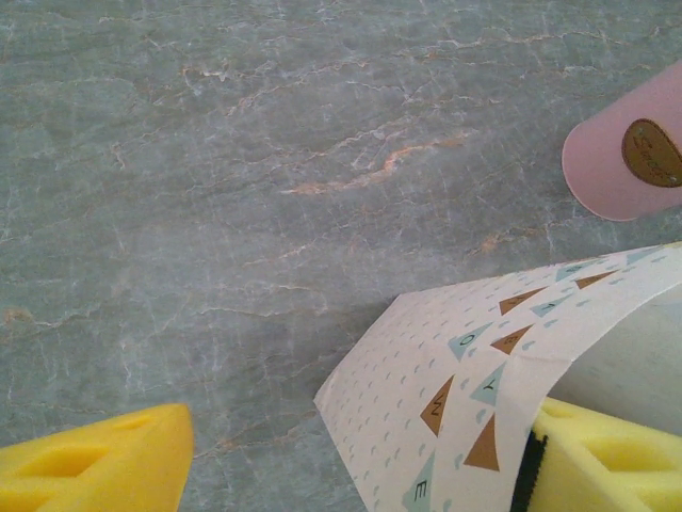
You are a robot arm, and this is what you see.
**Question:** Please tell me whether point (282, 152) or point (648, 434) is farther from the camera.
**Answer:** point (282, 152)

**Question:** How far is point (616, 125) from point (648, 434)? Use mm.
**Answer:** 348

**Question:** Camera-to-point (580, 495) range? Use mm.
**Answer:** 61

